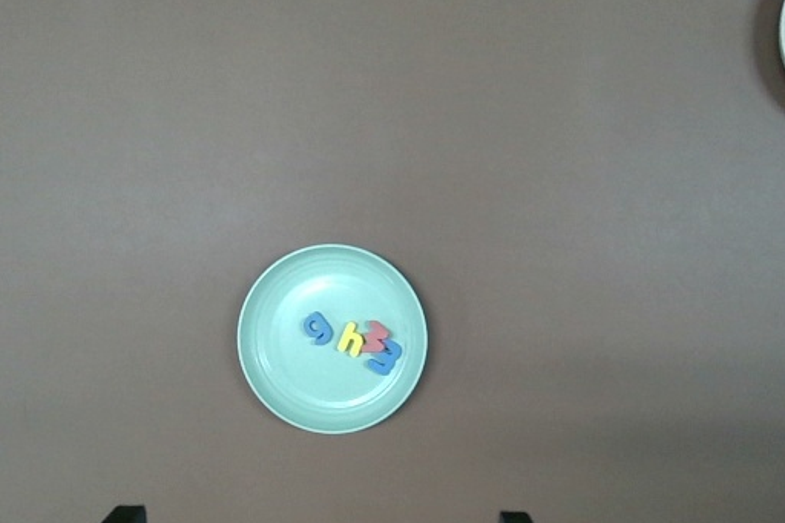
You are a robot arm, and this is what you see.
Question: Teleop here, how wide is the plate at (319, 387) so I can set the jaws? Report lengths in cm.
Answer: Roughly 20.0 cm

